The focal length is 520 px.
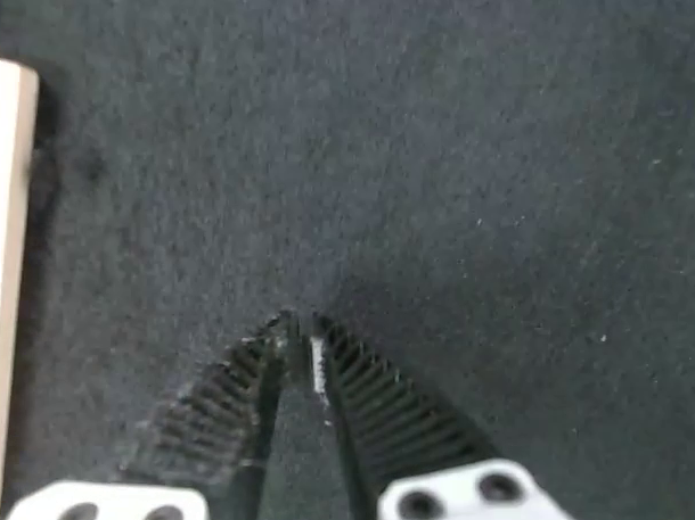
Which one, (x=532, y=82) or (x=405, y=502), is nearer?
(x=405, y=502)

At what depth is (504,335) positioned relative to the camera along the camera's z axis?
14.4 centimetres

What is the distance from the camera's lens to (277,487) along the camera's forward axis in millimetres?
146

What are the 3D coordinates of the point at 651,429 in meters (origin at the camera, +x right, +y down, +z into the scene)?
(0.089, 0.050, 0.154)

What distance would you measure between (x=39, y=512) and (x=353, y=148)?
0.098 m

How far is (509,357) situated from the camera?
5.74 inches

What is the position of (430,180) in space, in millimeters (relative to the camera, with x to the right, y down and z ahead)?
(21, -21, 134)

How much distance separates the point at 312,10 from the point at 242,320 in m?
0.079

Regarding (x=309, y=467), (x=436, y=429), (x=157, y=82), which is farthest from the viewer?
(x=309, y=467)

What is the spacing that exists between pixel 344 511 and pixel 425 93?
0.385 ft

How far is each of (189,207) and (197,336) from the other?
0.034 m

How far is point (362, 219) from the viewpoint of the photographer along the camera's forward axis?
135mm

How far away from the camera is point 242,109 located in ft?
0.417

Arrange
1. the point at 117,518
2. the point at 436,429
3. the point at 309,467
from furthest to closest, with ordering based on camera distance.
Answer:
1. the point at 309,467
2. the point at 436,429
3. the point at 117,518

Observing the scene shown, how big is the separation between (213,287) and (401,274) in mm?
50

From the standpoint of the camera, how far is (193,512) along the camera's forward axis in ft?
0.239

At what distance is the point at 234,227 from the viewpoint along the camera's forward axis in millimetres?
132

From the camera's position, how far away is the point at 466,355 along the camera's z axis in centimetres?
14.4

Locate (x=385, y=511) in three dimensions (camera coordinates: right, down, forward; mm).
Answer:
(5, 36, 75)

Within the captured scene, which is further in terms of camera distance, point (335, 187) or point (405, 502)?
point (335, 187)

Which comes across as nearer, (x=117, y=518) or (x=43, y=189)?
(x=117, y=518)

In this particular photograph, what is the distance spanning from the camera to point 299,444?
0.145 meters

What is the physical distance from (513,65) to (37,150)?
11.9cm
